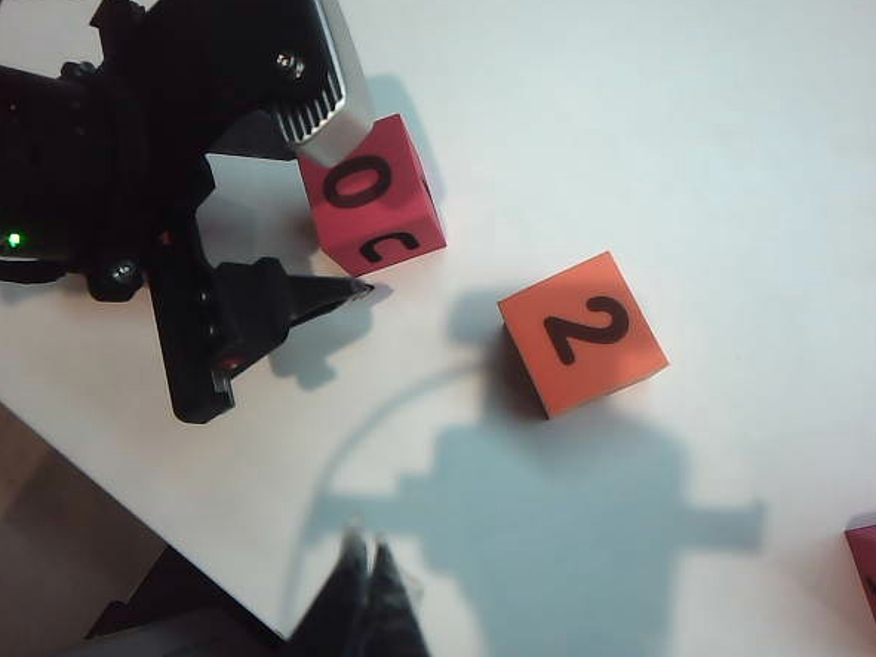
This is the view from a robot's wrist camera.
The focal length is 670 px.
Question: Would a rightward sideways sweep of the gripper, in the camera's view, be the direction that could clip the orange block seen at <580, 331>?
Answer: yes

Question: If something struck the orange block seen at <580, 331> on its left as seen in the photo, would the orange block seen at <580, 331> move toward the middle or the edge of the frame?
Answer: the edge

